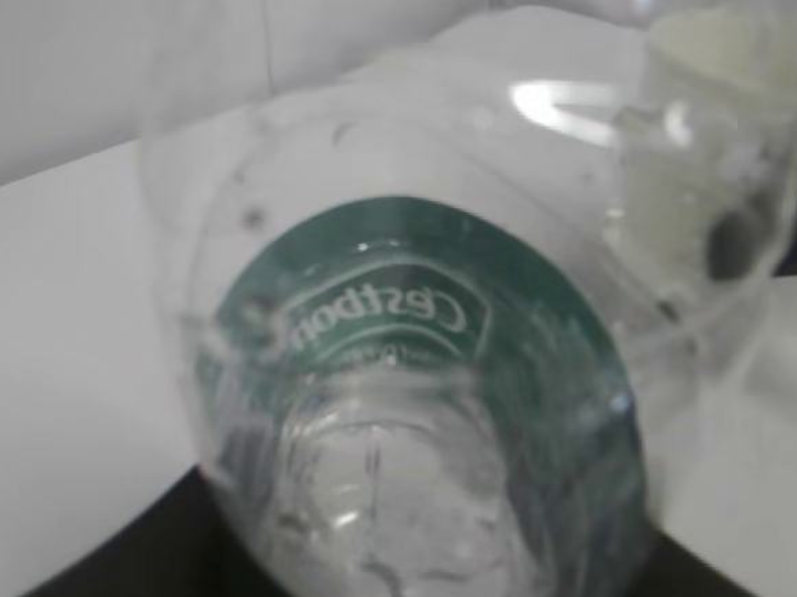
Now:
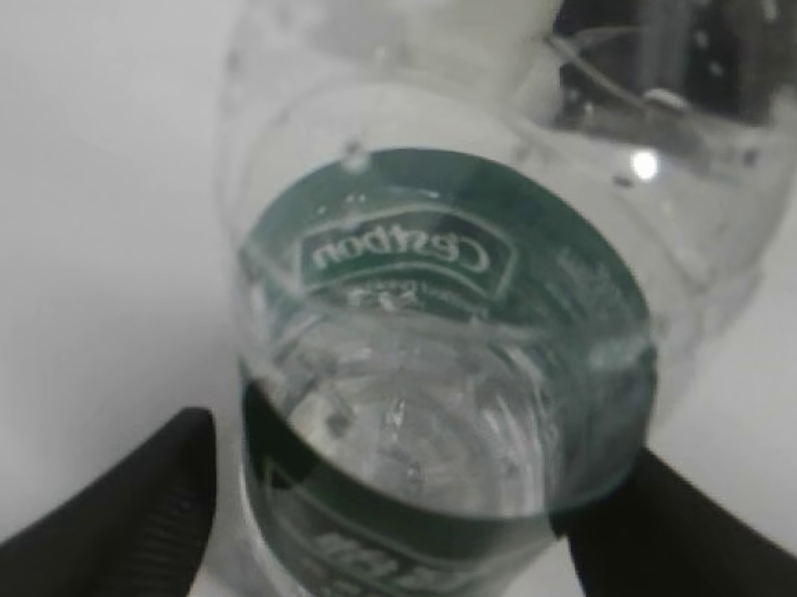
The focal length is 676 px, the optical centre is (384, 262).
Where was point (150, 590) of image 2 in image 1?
on the gripper
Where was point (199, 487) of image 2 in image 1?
on the gripper
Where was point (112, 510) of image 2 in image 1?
on the gripper
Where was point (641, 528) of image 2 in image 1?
on the gripper
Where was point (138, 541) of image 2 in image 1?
on the gripper
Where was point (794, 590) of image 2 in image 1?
on the gripper
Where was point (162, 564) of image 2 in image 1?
on the gripper
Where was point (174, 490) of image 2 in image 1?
on the gripper
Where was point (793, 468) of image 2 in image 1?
out of view
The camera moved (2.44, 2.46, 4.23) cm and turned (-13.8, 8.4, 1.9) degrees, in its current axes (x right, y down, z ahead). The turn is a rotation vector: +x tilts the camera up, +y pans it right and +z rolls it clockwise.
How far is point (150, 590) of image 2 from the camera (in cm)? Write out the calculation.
Same point in image 1: it moves with the camera, so can't triangulate
Depth: about 7.4 cm
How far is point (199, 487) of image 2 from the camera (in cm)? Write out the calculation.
Same point in image 1: it moves with the camera, so can't triangulate
Depth: about 9.6 cm
